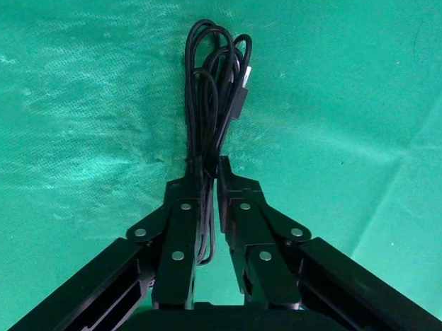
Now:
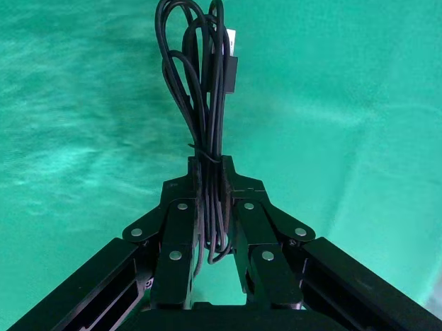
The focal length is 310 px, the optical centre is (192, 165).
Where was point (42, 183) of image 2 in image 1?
[71, 189]
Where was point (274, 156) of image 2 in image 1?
[302, 185]
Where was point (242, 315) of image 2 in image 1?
on the gripper
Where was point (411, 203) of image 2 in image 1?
[432, 245]
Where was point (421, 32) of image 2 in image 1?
out of view
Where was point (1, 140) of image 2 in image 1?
[37, 143]
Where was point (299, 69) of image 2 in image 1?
[340, 102]
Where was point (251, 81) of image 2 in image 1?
[290, 109]
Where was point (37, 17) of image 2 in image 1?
[89, 25]
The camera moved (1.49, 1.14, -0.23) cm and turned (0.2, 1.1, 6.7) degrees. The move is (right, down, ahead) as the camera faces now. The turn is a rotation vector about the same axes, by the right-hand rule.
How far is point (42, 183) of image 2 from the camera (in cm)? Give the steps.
In image 1: (71, 189)
Lens distortion: small
Corrected for the turn = (71, 189) rotated by (-0.2, -1.1, -6.7) degrees = (68, 205)
Parallax in x = 68 − 42 = 26 px
Pixels from centre = 68 − 192 = -124 px
Depth = (focal length × move right − pixels from centre × move ahead) / parallax = (310 × 1.49 − (-124) × (-0.23)) / 26 = (461.9 − 28.52) / 26 = 433.38 / 26 = 16.7 cm
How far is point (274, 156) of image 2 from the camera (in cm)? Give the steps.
In image 1: (302, 185)
Lens distortion: small
Corrected for the turn = (302, 185) rotated by (-0.2, -1.1, -6.7) degrees = (297, 173)
Parallax in x = 297 − 274 = 23 px
Pixels from centre = 297 − 192 = 105 px
Depth = (focal length × move right − pixels from centre × move ahead) / parallax = (310 × 1.49 − 105 × (-0.23)) / 23 = (461.9 − (-24.15)) / 23 = 486.05 / 23 = 21.1 cm
